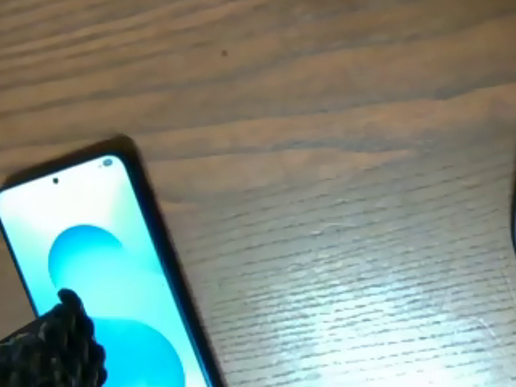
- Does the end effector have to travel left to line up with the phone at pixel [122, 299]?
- yes
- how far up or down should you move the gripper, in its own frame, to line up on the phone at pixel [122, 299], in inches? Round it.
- down 4 in
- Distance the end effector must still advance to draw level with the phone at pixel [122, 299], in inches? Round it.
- 5 in
